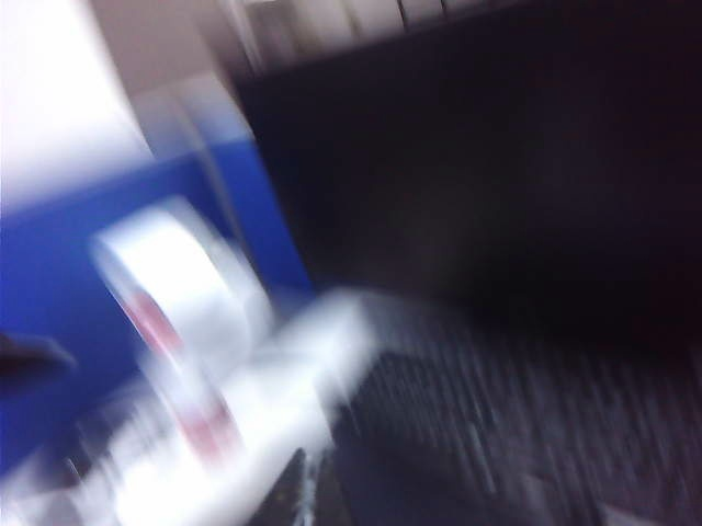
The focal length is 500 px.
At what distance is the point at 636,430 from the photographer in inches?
18.59

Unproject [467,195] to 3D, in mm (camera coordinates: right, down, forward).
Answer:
(97, -58, 437)

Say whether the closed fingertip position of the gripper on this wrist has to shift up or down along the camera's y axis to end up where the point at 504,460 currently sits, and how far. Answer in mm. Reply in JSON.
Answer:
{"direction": "down", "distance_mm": 166}

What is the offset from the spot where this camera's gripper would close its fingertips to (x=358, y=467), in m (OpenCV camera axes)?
(0.010, 0.199, 0.478)

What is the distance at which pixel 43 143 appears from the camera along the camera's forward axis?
6.048 feet

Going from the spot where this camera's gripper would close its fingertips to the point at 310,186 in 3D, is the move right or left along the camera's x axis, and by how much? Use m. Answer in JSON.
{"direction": "left", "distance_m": 0.045}

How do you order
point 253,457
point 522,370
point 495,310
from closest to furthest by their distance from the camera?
point 495,310, point 522,370, point 253,457

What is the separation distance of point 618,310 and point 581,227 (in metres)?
0.081

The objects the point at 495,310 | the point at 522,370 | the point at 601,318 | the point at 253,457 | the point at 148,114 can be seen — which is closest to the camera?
the point at 601,318

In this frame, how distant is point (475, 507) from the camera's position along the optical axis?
481mm

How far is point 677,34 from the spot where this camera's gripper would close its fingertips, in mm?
322

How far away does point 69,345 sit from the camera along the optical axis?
0.790 meters

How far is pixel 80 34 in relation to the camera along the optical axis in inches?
77.98

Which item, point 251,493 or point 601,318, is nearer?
point 601,318

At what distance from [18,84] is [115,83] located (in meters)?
0.385

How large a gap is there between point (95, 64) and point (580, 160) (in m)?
2.195

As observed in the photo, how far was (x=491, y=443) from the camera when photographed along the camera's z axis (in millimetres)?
530

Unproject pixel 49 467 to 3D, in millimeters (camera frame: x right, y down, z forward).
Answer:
(-445, 299, 724)

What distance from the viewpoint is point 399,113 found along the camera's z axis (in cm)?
44.3

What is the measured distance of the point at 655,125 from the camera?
1.044ft

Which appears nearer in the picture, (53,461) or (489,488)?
(489,488)

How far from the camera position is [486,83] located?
0.379 metres

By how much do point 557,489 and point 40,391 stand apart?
725mm

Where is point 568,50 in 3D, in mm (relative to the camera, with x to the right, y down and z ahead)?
(140, -139, 332)

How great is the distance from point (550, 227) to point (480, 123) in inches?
3.94

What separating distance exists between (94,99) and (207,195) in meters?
1.349

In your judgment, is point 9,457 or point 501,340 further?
point 9,457
